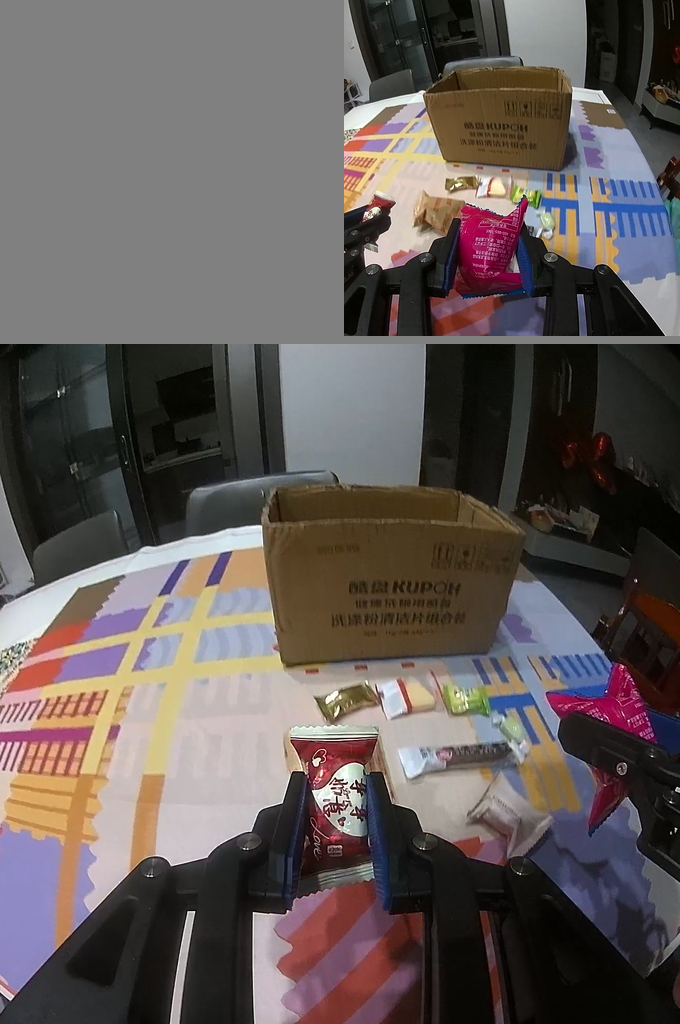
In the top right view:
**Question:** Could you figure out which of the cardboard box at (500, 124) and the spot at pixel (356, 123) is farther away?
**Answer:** the spot at pixel (356, 123)

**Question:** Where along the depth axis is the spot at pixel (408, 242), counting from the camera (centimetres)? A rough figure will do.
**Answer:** 23 cm

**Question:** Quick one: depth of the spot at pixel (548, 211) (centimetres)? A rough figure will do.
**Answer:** 26 cm

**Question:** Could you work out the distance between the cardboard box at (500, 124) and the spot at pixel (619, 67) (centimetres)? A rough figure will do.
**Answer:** 347 cm

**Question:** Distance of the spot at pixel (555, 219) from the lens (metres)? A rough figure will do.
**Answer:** 0.26 m

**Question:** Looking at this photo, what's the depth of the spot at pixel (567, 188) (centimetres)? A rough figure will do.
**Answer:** 30 cm

